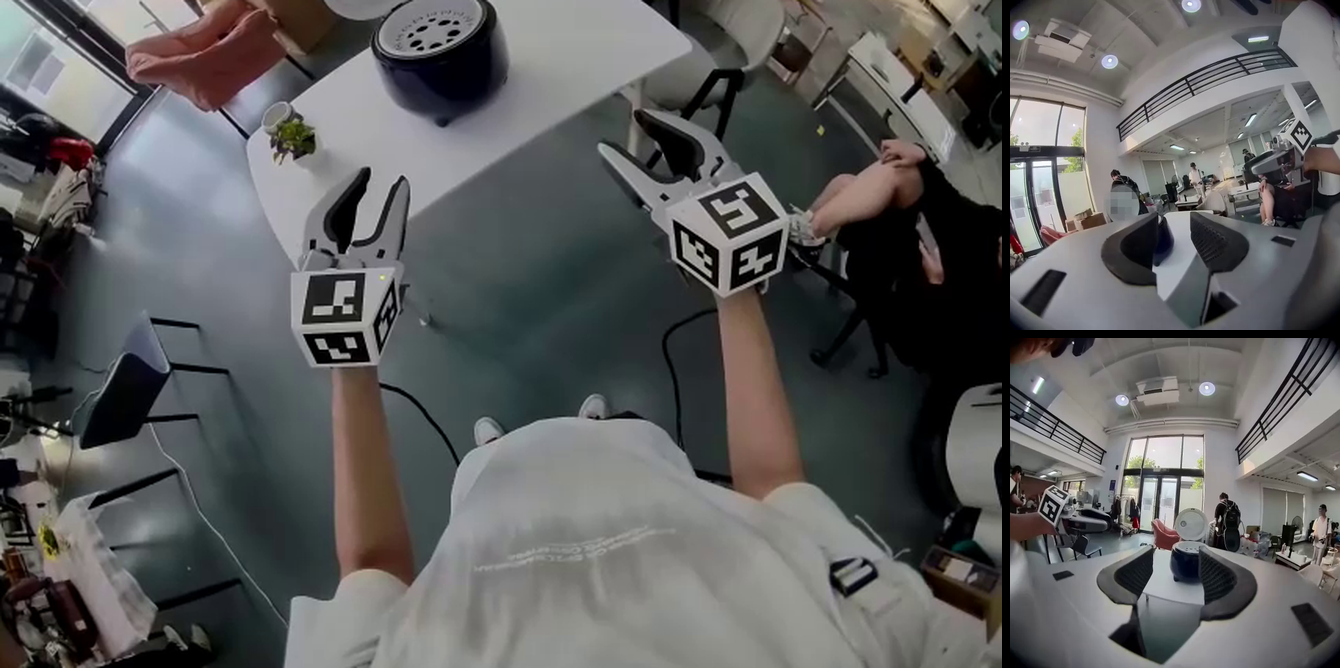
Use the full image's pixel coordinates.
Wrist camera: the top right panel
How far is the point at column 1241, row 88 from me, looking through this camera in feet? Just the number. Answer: 5
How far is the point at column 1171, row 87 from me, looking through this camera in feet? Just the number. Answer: 8
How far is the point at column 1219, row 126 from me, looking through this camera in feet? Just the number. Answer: 11
